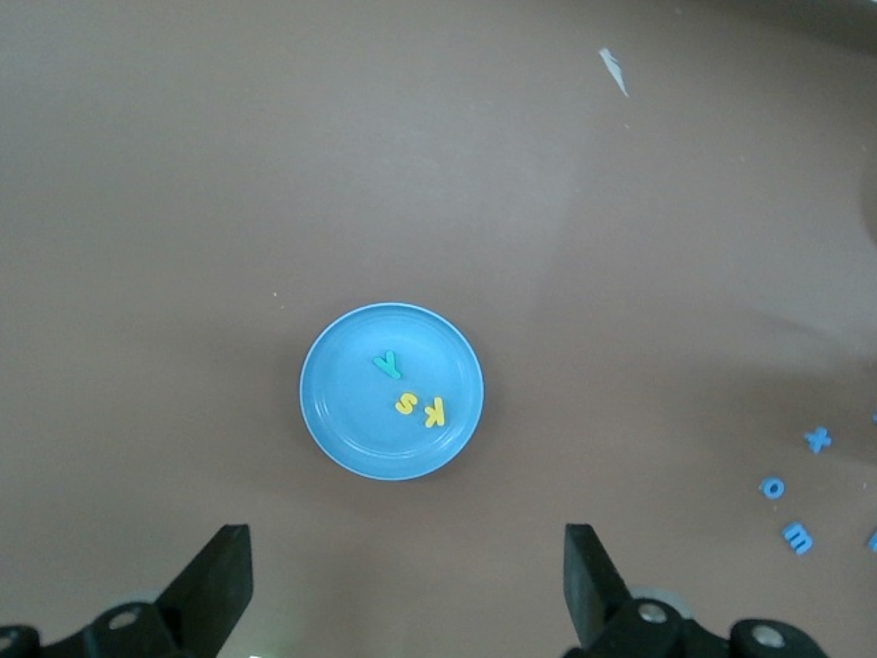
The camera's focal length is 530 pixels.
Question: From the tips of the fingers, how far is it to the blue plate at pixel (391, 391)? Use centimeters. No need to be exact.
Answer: 43 centimeters

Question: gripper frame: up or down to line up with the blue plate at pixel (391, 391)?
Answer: down

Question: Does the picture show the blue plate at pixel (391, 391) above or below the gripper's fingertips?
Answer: above

